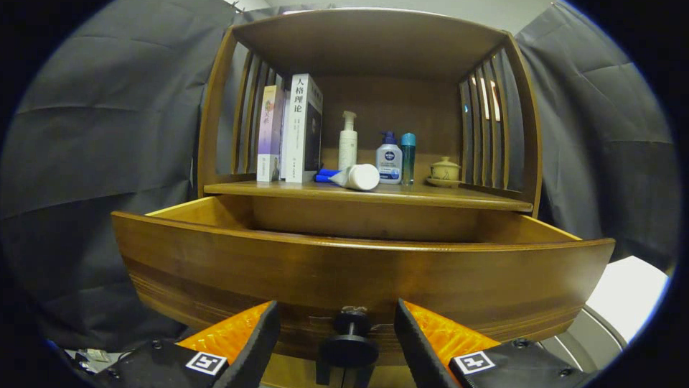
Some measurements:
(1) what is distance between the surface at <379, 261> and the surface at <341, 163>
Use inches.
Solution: Close to 17.1 inches.
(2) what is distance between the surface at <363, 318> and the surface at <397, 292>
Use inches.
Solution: Close to 1.2 inches.
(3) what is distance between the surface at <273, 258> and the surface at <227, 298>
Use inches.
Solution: Close to 2.7 inches.
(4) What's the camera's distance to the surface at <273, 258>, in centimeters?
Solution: Roughly 14.6 centimeters from the viewpoint.
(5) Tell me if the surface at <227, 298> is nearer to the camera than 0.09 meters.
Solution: no
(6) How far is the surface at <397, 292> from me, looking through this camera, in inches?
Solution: Approximately 5.6 inches.
